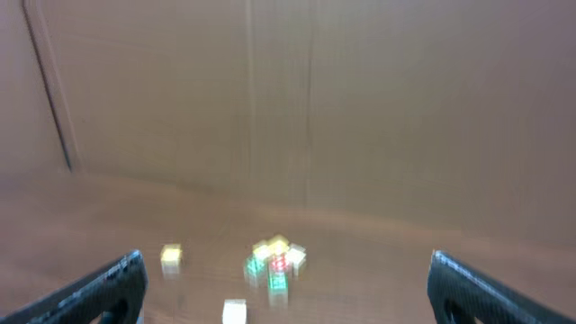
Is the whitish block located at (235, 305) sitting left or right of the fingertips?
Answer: Left
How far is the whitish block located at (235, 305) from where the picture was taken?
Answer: 42.4 centimeters
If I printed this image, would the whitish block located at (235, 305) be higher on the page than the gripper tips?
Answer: No
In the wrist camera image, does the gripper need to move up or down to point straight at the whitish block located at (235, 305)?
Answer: Down
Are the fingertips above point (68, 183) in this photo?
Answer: No
